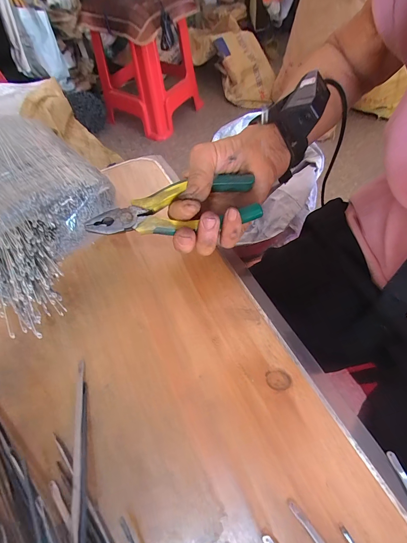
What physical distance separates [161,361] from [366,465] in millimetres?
173

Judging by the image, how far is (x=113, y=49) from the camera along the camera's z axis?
1.70 meters

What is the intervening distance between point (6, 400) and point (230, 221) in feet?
0.80

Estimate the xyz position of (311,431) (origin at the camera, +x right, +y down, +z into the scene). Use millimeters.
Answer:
(84, 125, 219)

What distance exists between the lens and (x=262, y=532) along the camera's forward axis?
18.7 cm

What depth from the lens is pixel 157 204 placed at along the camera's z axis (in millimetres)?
253

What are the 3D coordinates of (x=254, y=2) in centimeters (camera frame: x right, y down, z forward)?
(32.9, -174.3, 181.7)

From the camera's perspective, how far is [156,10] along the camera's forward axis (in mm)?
1224

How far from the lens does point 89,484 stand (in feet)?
0.66

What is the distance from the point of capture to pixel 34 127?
1.104ft

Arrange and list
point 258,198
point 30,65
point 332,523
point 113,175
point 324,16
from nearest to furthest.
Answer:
1. point 332,523
2. point 258,198
3. point 113,175
4. point 324,16
5. point 30,65

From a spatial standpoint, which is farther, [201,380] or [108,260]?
[108,260]

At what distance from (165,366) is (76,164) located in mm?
222

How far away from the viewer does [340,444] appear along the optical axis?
8.39 inches

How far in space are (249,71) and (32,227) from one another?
188.6cm

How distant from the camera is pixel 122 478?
8.01 inches

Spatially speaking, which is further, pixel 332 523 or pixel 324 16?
pixel 324 16

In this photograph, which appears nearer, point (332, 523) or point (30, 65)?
point (332, 523)

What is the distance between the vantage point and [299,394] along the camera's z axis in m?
0.23

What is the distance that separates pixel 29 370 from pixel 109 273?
11.3 centimetres

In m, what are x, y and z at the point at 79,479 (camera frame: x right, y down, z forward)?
(-0.089, 0.148, 0.200)

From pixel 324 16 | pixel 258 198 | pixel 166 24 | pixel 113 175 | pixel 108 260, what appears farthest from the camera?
pixel 166 24

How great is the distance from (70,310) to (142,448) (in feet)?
0.47
